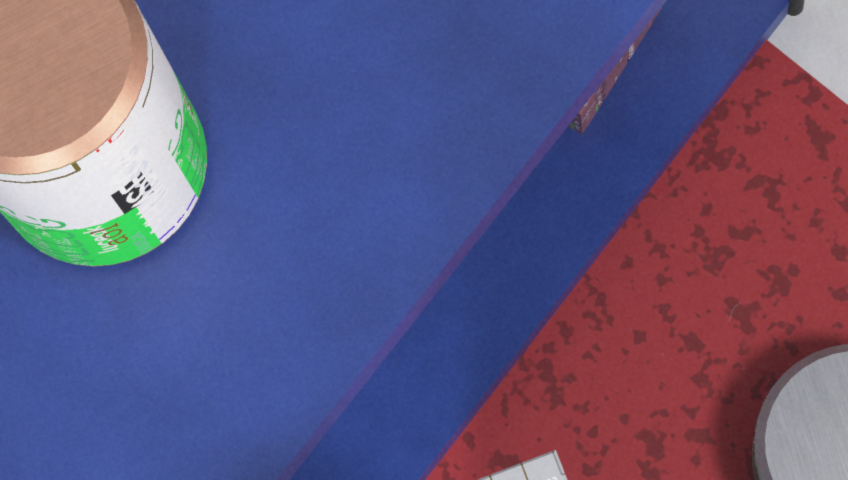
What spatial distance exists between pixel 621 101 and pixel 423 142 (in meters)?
0.225

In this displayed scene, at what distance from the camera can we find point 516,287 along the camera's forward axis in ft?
3.310

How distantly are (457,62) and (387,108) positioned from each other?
0.029 meters

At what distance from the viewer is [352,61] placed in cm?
83.2

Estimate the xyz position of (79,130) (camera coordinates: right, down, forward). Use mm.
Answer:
(-103, -33, 716)

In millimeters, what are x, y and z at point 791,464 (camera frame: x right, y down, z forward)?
(147, 90, 954)

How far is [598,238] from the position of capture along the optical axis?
1.012 metres

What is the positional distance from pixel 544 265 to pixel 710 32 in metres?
0.126

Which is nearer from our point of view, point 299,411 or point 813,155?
point 299,411

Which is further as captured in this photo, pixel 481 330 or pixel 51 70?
pixel 481 330

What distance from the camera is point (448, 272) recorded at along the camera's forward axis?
0.818m

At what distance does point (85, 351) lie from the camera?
2.661ft

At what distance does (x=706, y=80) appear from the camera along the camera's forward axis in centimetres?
102.7

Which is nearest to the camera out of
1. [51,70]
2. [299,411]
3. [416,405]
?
[51,70]

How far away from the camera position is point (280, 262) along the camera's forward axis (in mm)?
814

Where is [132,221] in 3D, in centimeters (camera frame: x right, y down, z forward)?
(-9.6, -0.6, 78.3)

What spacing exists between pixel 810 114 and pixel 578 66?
237 mm

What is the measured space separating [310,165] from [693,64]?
264 millimetres

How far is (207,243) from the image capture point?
32.20 inches

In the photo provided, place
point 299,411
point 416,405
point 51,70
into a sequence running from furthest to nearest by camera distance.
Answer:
point 416,405 > point 299,411 > point 51,70

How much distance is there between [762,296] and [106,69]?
384 mm

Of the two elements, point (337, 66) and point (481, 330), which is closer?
point (337, 66)

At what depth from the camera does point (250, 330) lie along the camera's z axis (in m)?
0.808
